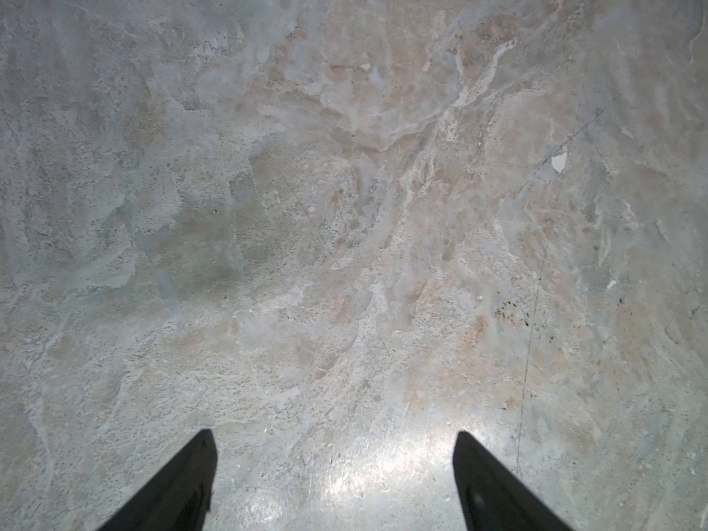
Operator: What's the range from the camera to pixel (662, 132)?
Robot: Estimated at 31.9 centimeters.
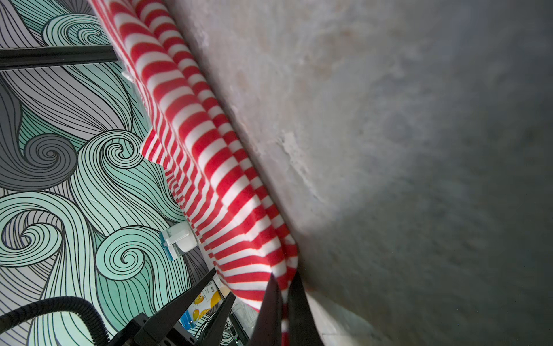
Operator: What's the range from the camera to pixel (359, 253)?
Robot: Estimated at 5.7 centimeters.
